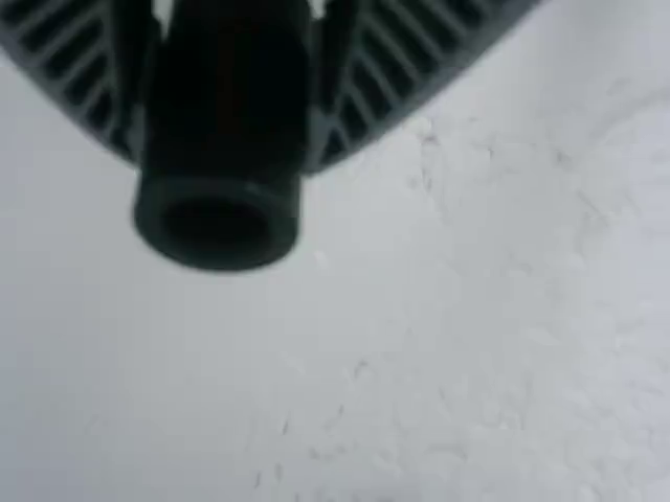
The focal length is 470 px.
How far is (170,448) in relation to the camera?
28.1cm

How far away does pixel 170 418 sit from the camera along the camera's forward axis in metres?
0.28

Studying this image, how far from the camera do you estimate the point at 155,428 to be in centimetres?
28.2

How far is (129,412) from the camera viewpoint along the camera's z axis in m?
0.28

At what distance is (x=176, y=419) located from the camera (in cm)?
28.2

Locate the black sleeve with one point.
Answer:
(217, 200)
